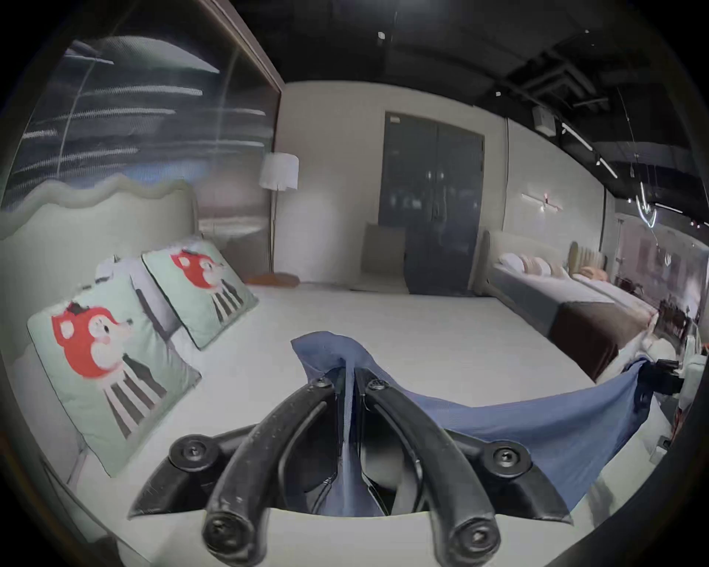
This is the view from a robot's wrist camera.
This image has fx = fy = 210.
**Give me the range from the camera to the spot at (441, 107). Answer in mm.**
Its depth is about 2010 mm.

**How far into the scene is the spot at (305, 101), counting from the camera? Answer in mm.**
Estimated at 1983 mm.

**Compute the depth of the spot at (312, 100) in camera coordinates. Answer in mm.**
The depth is 1984 mm.

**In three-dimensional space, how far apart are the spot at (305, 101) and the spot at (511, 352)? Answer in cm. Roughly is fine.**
Roughly 319 cm.

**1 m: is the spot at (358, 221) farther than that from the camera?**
Yes

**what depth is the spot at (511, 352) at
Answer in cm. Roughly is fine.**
I'd estimate 66 cm.

